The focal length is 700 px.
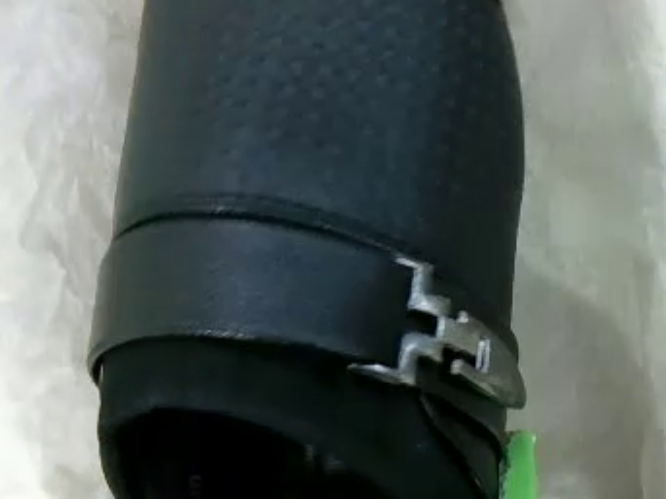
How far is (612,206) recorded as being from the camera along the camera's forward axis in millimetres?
165

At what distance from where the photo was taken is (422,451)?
0.339 feet

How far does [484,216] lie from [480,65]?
0.031m

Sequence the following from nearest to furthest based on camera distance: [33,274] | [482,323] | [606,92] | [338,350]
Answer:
[338,350] < [482,323] < [606,92] < [33,274]

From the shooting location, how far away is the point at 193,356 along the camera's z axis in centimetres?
9.8

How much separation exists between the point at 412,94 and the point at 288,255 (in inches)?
1.51

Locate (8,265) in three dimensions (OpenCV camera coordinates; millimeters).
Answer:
(-101, 4, 204)

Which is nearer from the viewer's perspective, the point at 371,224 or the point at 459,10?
the point at 371,224

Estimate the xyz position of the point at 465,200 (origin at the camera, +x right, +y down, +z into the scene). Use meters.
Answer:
(0.024, -0.009, 0.125)

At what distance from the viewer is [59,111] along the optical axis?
0.203 metres

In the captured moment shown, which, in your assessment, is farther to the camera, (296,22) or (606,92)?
(606,92)

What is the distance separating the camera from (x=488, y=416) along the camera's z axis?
0.381ft

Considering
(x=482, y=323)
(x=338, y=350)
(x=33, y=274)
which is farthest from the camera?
(x=33, y=274)

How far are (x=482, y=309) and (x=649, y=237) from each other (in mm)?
62

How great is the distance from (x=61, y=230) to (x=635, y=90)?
16.5cm

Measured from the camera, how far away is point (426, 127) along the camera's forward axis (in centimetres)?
12.1

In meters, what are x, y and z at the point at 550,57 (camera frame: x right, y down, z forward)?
(0.052, -0.047, 0.161)

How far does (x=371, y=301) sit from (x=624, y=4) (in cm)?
9.8

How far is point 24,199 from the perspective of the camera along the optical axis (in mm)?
198

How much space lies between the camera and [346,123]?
0.114 m

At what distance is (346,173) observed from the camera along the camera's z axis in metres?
0.111

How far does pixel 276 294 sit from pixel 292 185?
1.8 cm
